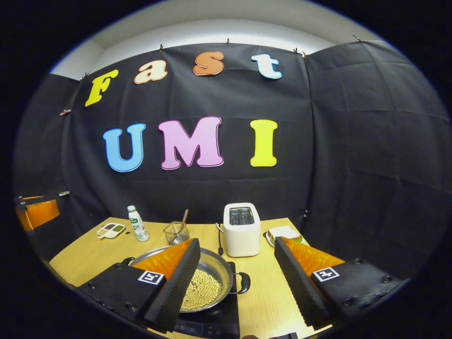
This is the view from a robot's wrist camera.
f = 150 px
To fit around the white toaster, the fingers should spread 5.0 in.
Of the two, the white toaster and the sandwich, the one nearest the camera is the white toaster.
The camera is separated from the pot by 13.3 in.
